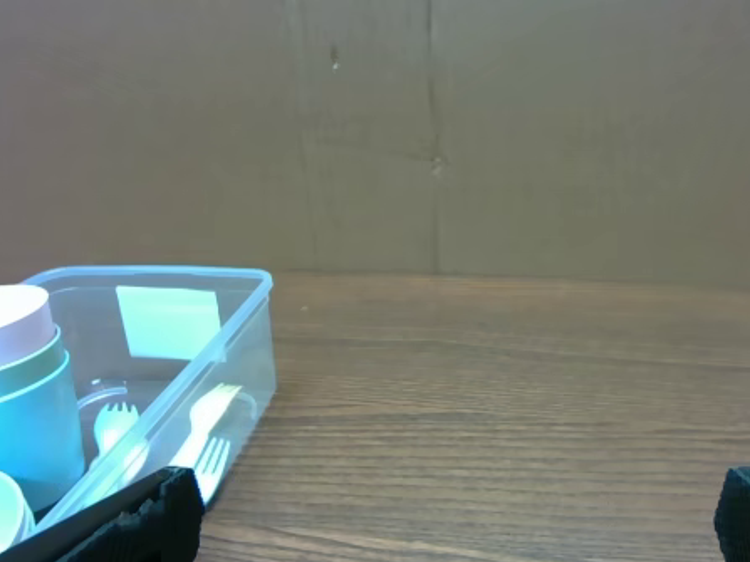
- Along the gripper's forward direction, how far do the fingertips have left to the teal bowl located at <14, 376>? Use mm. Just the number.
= 168
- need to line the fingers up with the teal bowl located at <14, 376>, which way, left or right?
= left
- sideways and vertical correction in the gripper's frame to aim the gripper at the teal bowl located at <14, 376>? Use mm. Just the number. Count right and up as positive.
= -232, -84
